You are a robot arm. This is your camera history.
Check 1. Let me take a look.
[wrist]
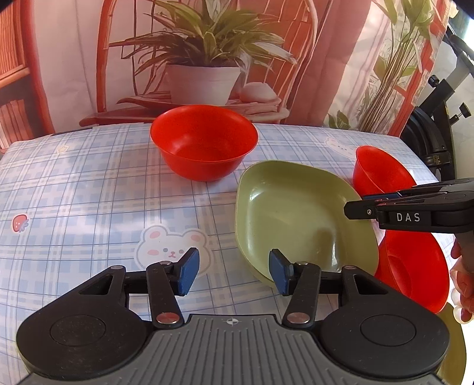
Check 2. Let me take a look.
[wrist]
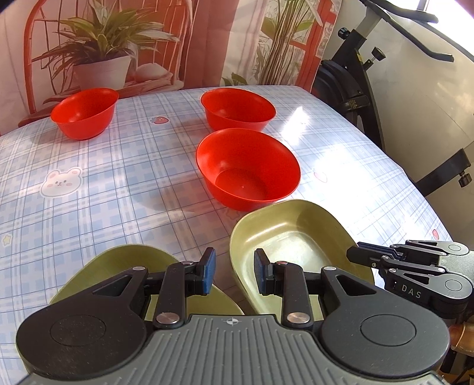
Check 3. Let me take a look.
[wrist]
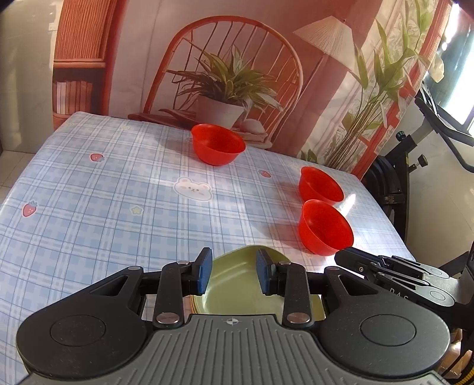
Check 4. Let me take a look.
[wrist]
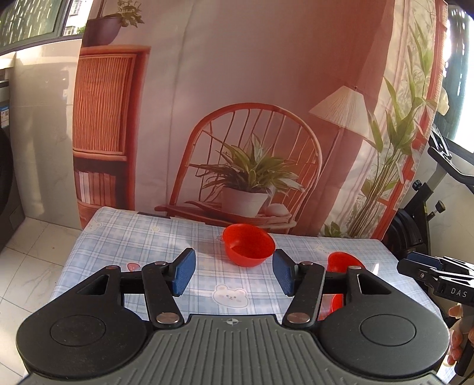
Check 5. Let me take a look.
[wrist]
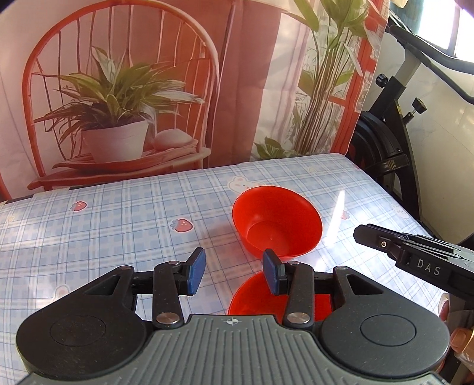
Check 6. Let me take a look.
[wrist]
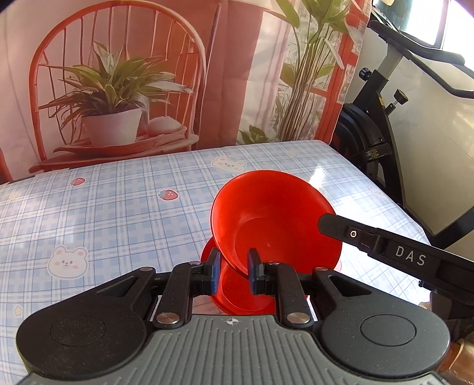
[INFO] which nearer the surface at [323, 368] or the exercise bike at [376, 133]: surface at [323, 368]
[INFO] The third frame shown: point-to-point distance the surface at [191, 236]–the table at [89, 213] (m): 0.153
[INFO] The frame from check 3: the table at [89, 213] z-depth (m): 0.265
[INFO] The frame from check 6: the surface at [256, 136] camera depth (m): 0.639
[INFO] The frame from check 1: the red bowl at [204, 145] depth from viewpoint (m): 0.274
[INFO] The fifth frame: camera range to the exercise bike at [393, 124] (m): 0.593
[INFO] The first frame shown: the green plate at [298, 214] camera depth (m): 0.229
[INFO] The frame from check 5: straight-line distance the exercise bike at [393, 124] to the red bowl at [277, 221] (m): 0.646
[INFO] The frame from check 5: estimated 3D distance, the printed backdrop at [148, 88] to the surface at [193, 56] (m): 0.104
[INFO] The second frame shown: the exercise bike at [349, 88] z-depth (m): 0.691
